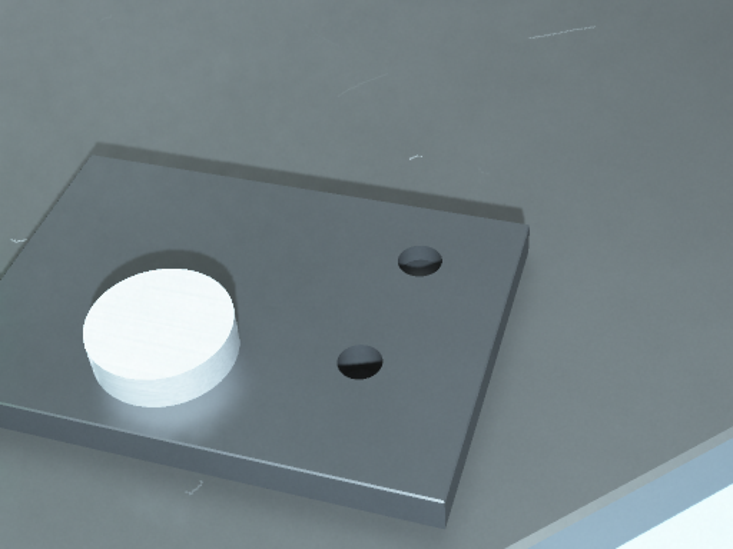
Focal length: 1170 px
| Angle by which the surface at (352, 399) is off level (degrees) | 0° |
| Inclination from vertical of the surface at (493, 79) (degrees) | 90° |
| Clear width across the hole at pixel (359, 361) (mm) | 13 mm |
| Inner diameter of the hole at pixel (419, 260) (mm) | 14 mm |
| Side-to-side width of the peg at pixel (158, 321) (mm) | 43 mm |
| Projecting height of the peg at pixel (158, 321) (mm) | 12 mm |
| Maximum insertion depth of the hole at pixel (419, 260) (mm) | 6 mm |
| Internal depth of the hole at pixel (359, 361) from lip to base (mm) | 11 mm |
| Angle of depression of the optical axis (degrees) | 45° |
